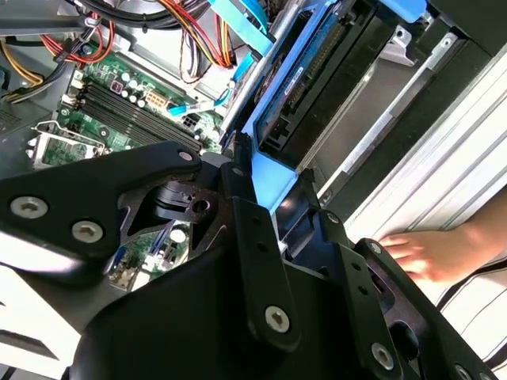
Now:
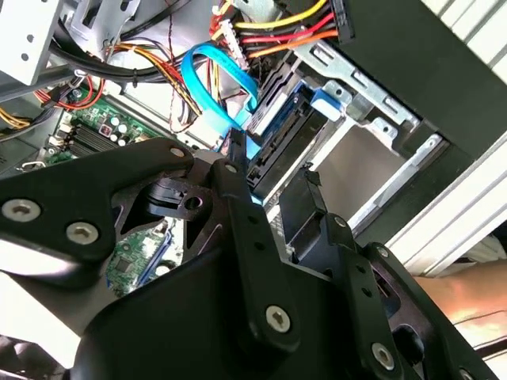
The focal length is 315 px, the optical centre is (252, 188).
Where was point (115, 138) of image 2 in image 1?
[126, 95]
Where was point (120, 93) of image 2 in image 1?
[129, 50]
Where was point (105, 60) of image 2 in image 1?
[115, 6]
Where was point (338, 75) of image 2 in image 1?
out of view
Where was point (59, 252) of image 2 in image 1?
on the gripper
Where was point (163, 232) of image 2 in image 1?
hidden
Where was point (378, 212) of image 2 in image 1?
[394, 122]
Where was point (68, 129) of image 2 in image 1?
[80, 85]
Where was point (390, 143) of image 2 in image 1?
[404, 51]
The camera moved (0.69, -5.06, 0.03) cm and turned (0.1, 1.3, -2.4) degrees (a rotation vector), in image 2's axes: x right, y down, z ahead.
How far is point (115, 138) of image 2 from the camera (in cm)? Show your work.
Same point in image 1: (126, 95)
Lens distortion: small
Corrected for the turn = (126, 95) rotated by (-0.1, -1.3, 2.4) degrees = (122, 89)
Disparity in y = 89 − 138 = -49 px
Pixels from centre = 89 − 188 = -99 px
Depth = (focal length × move down − pixels from centre × move ahead) / disparity = (315 × (-5.06) − (-99) × 0.03) / (-49) = (-1593.9 − (-2.97)) / (-49) = -1590.93 / (-49) = 32.5 cm
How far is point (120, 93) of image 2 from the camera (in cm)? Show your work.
Same point in image 1: (129, 50)
Lens distortion: small
Corrected for the turn = (129, 50) rotated by (-0.1, -1.3, 2.4) degrees = (127, 44)
Disparity in y = 44 − 93 = -49 px
Pixels from centre = 44 − 188 = -144 px
Depth = (focal length × move down − pixels from centre × move ahead) / disparity = (315 × (-5.06) − (-144) × 0.03) / (-49) = (-1593.9 − (-4.32)) / (-49) = -1589.58 / (-49) = 32.4 cm
